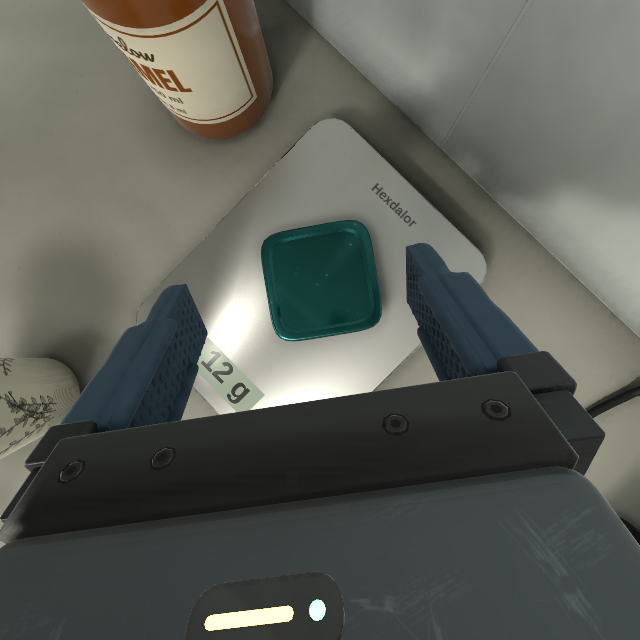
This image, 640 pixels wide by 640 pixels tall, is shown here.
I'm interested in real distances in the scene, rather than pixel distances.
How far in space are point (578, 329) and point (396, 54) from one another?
234mm

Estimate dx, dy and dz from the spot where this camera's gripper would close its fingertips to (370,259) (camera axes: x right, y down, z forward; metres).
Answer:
(0.043, -0.028, 0.075)

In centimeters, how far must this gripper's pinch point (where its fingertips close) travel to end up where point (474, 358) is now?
8.6

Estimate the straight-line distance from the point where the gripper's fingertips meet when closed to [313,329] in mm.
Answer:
79

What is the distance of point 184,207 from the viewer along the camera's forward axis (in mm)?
270

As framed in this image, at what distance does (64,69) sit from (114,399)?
327mm

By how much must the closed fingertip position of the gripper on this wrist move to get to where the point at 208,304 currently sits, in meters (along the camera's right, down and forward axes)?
(-0.074, 0.001, 0.098)

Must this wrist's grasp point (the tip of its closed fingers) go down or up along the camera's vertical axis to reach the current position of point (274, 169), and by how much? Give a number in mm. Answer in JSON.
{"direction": "up", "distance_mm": 98}

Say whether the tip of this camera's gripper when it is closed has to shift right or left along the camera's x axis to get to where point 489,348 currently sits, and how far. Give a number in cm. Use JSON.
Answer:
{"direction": "right", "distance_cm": 5.2}

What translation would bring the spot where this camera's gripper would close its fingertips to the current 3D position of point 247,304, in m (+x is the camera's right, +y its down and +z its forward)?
(-0.045, 0.001, 0.097)

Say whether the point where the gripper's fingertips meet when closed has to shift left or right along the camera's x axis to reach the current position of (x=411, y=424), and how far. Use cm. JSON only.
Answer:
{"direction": "right", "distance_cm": 2.5}

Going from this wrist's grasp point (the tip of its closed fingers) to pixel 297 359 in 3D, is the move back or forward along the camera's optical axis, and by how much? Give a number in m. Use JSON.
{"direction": "forward", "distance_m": 0.095}

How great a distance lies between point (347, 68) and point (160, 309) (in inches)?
9.78

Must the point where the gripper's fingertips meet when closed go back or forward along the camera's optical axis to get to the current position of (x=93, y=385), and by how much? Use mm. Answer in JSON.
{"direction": "back", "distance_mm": 54}

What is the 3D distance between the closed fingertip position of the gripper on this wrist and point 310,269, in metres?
0.080

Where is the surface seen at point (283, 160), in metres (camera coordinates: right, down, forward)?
(-0.027, -0.117, 0.248)

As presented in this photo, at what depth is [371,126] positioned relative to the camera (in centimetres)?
26.3

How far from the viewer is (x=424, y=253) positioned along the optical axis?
0.434 ft

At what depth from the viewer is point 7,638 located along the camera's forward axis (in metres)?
0.043

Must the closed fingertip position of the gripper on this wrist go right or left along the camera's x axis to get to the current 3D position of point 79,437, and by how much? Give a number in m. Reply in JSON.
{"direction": "left", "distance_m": 0.041}
